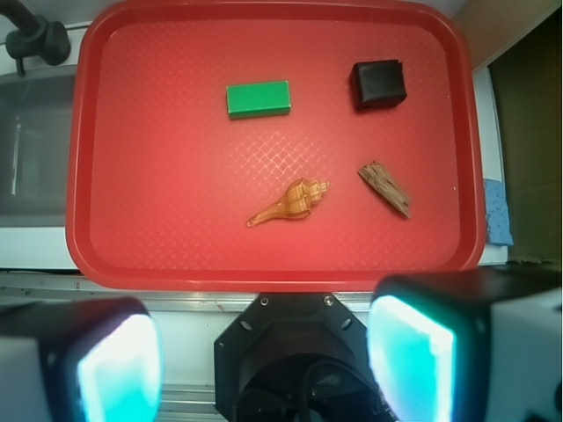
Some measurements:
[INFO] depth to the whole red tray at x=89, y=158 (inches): 11.3
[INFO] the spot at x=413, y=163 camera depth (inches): 11.5
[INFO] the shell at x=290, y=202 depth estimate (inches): 10.6
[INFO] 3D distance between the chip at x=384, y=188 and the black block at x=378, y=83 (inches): 4.0
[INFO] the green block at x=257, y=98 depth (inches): 11.1
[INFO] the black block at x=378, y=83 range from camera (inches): 10.7
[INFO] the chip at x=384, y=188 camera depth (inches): 10.9
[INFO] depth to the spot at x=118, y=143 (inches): 11.4
